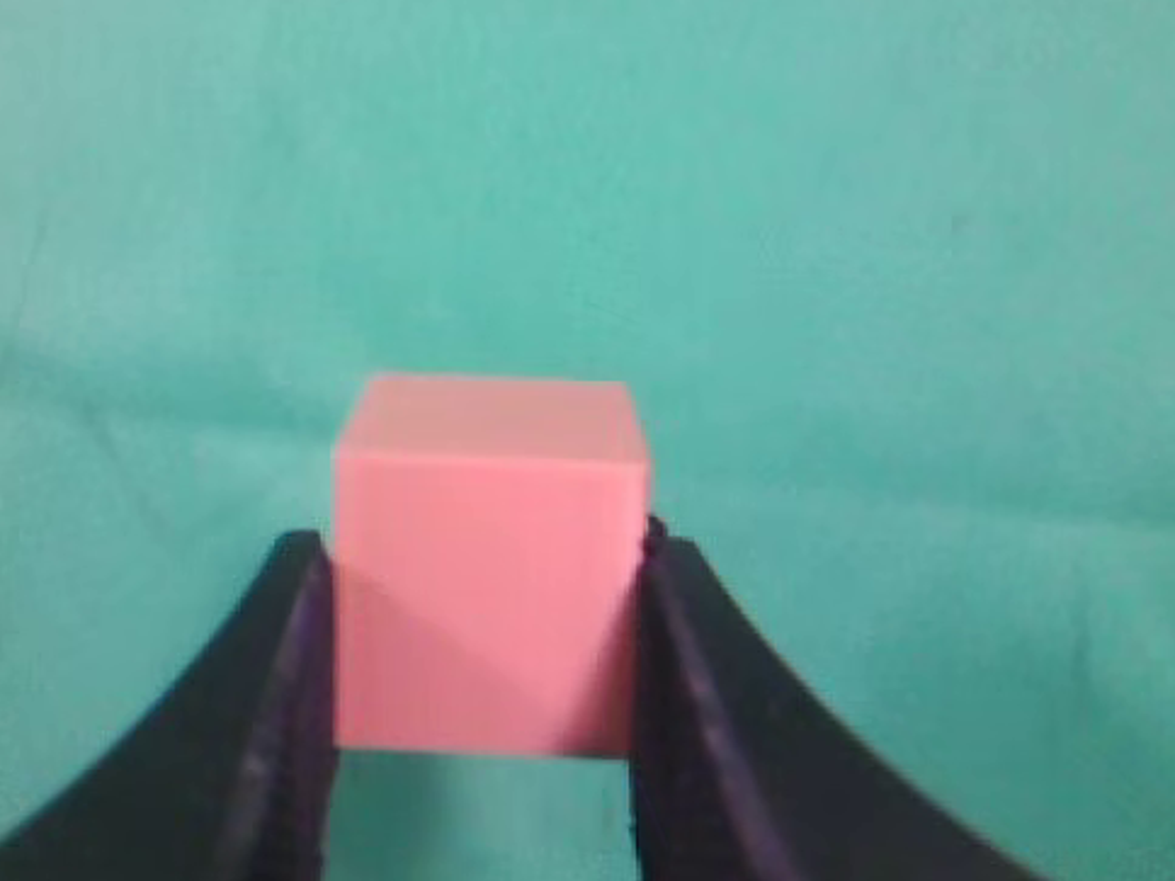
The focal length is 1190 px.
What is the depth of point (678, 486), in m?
0.213
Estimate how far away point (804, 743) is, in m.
0.083
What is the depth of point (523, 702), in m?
0.117
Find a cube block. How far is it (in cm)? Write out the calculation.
Location: (489, 493)
Opposite edges: (333, 560), (637, 571)
Apparent span = sqrt((637 - 333)^2 + (571 - 560)^2) = 304 px
Physical span: about 3.0 cm
Distance = focal length * physical span / apparent span = 1190 * 3.0 / 304 = 11.7 cm
